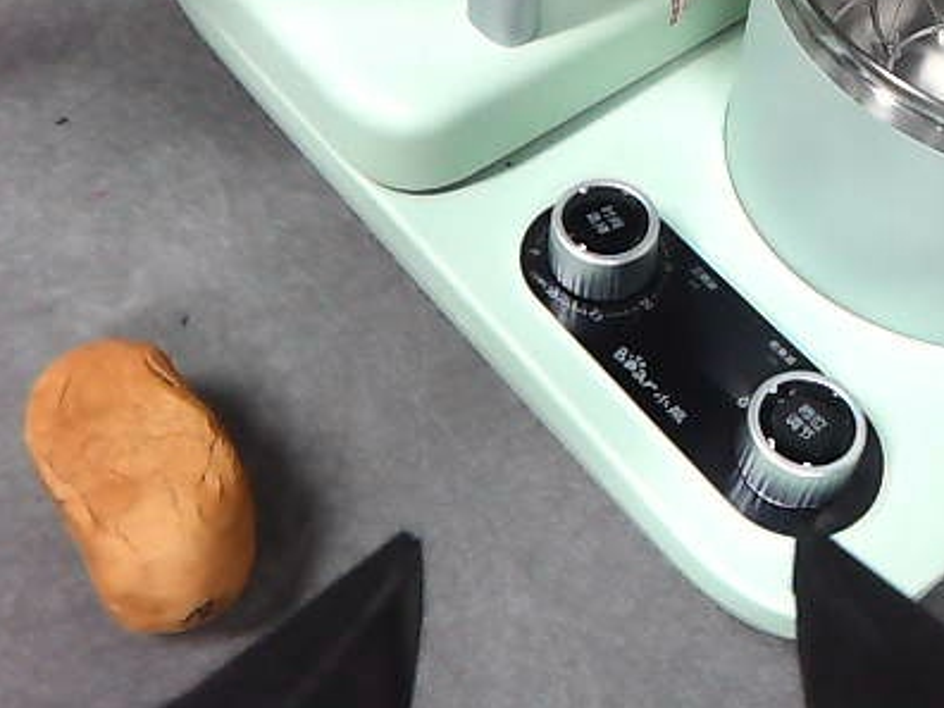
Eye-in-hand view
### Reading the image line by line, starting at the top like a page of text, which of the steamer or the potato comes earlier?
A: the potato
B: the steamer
B

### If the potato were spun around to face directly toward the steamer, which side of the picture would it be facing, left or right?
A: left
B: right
B

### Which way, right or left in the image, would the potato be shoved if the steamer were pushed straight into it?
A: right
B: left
B

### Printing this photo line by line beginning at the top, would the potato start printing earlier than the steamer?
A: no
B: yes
A

